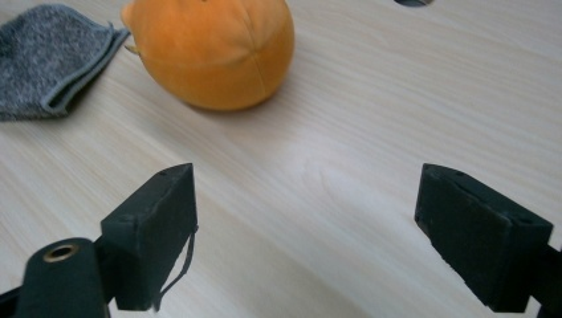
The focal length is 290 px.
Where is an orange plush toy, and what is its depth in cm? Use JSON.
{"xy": [215, 44], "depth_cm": 19.1}
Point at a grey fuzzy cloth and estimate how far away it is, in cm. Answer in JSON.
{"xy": [58, 48], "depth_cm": 28.5}
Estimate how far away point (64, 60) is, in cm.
27.4
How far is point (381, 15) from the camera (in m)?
0.32
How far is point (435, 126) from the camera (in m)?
0.24
